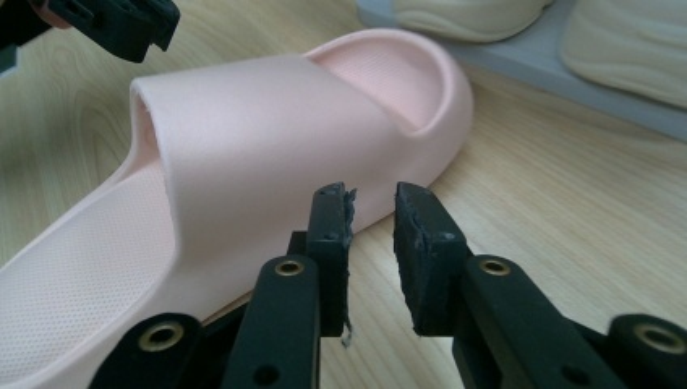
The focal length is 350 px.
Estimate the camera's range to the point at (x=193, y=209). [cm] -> 11.8
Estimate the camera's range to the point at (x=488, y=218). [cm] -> 15.6
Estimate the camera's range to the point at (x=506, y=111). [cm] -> 18.2
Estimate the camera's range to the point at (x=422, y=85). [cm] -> 16.3
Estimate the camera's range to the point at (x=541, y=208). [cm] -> 15.2
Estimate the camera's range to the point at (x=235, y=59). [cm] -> 26.2
